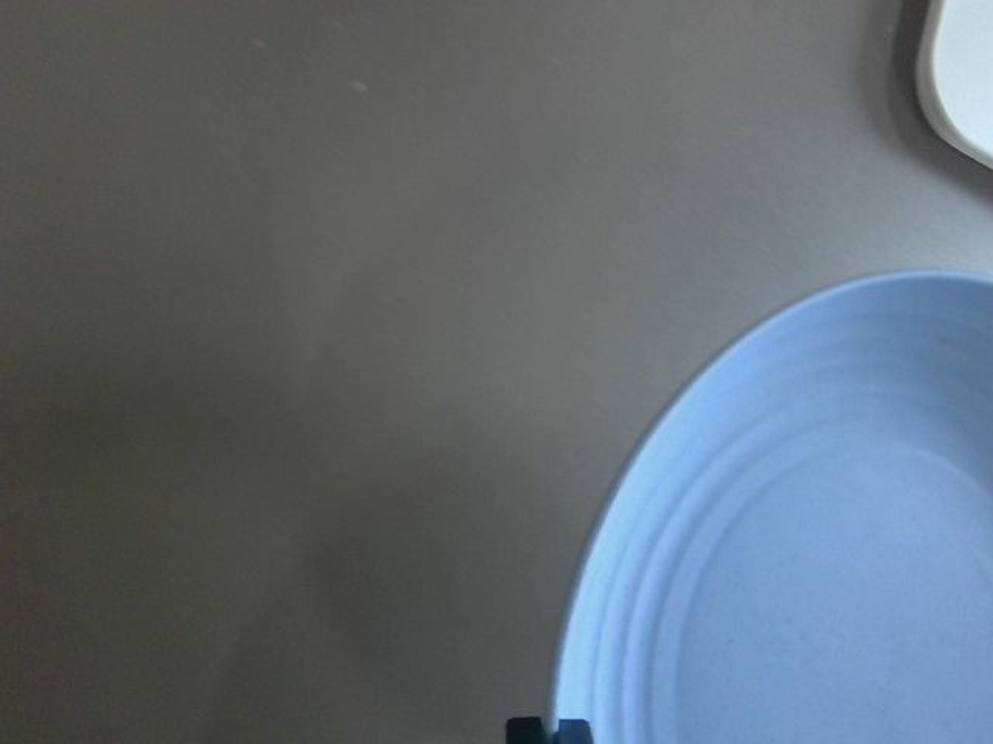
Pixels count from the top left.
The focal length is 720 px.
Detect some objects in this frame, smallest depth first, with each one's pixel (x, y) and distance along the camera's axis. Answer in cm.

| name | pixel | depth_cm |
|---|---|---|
| light blue plate | [799, 549] | 19.3 |
| white plastic object | [954, 64] | 33.0 |

